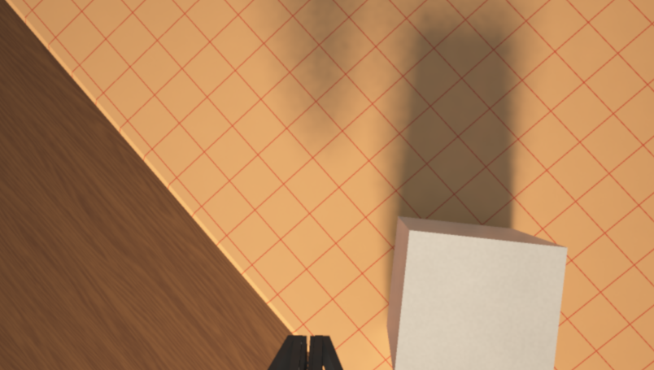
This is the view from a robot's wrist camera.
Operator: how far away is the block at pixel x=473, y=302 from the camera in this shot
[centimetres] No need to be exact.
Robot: The depth is 9cm.
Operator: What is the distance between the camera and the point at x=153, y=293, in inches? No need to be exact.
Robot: Roughly 41in.
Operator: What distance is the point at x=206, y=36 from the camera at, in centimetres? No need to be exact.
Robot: Maybe 13cm.
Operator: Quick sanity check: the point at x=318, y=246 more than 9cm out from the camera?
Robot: yes
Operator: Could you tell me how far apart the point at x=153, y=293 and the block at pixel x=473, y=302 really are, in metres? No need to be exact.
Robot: My estimate is 1.09m.
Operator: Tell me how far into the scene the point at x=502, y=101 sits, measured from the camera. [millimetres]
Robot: It's about 126mm away.
